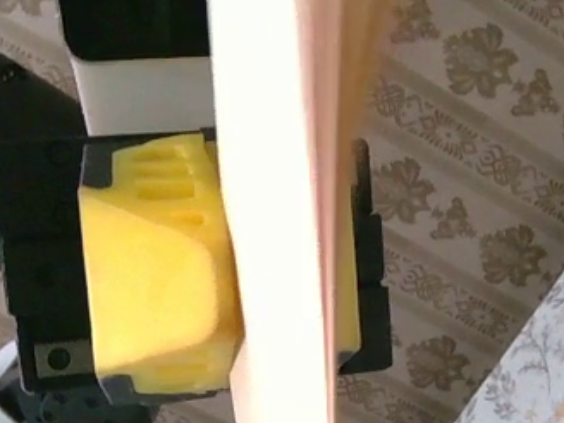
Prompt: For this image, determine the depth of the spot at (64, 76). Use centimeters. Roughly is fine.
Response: Looks like 65 cm.

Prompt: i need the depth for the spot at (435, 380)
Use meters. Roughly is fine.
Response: Maybe 0.72 m.

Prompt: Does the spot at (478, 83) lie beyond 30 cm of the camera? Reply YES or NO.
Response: YES

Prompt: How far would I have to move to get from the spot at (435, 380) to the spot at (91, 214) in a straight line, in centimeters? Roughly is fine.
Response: Around 66 cm, point to point.

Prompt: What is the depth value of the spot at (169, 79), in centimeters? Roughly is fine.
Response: 18 cm, roughly.

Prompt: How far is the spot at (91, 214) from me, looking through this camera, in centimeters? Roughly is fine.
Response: It's 12 cm away.

